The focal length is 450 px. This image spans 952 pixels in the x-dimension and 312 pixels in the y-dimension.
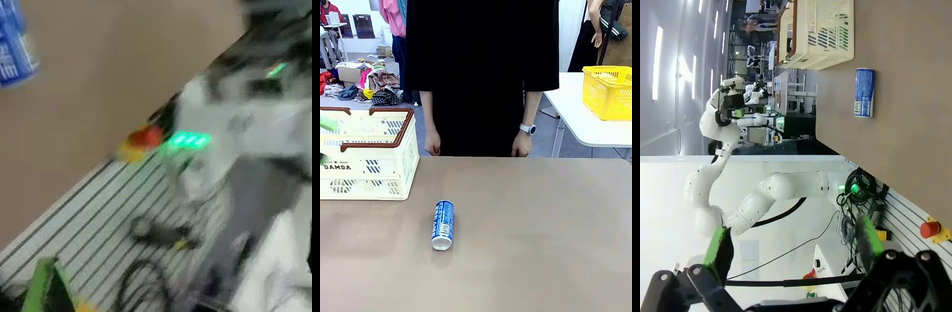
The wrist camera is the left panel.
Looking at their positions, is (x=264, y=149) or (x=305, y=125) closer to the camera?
(x=305, y=125)

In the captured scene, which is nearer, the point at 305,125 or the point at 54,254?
the point at 54,254

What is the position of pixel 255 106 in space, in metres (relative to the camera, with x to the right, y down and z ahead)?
(0.203, -0.099, 0.887)

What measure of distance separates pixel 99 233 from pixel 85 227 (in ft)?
0.132

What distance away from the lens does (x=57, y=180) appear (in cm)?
52.1

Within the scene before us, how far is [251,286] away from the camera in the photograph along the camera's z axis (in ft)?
3.621

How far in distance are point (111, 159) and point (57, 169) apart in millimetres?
289

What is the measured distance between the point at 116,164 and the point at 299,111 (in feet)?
1.204

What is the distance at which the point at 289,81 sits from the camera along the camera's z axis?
2.615m

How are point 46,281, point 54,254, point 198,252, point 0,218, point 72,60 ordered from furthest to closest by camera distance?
point 198,252 > point 54,254 > point 72,60 > point 0,218 > point 46,281

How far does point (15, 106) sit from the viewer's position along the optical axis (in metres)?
0.466

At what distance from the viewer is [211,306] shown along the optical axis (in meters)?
1.026

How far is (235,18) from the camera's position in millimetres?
927

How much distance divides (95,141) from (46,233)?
0.207 metres

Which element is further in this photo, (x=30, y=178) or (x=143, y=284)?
(x=143, y=284)

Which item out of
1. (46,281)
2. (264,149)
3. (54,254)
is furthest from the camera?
(264,149)

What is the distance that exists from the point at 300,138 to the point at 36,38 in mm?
514

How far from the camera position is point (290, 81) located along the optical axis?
2615 millimetres

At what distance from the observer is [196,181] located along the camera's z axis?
0.998 meters

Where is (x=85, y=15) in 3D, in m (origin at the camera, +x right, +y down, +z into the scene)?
(-0.091, -0.180, 0.549)

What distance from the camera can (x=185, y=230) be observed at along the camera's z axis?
3.263ft

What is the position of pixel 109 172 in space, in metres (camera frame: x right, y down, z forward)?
(-0.085, 0.029, 0.804)

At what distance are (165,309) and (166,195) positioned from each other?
260 mm
